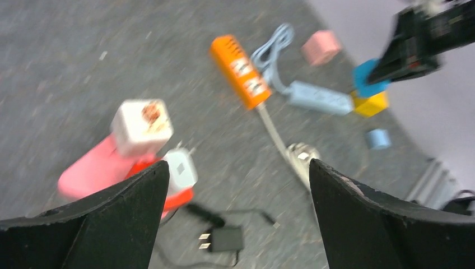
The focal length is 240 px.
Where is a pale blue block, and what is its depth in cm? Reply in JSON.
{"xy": [378, 135], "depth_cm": 58.9}
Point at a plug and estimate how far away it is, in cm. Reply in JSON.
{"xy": [223, 238], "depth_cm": 34.6}
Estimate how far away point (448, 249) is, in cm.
5.2
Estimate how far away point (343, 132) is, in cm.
58.2
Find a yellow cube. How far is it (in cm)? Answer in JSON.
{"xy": [370, 106], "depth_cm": 60.1}
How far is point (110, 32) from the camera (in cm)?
43.4
